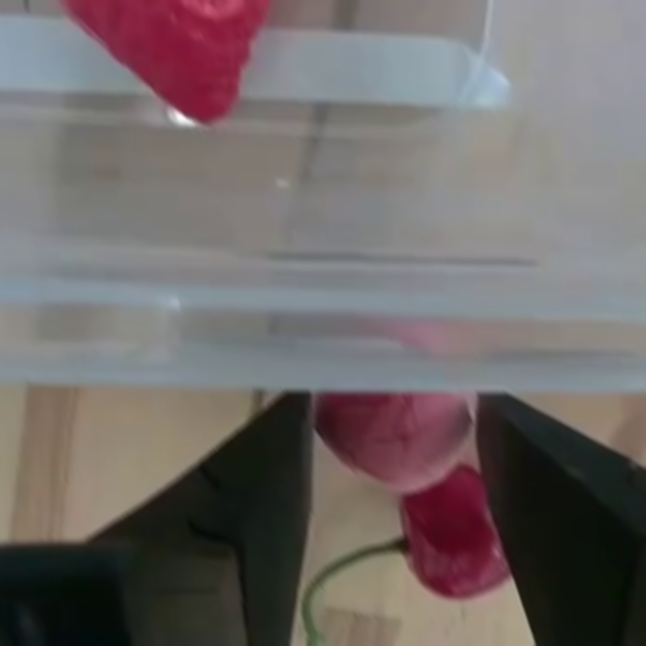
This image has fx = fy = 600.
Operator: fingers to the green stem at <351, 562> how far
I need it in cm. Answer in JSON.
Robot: {"result_cm": 4.5}
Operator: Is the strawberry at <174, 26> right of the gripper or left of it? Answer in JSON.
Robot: {"result": "left"}
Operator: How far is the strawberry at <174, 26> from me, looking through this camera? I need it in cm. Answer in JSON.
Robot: {"result_cm": 8.1}
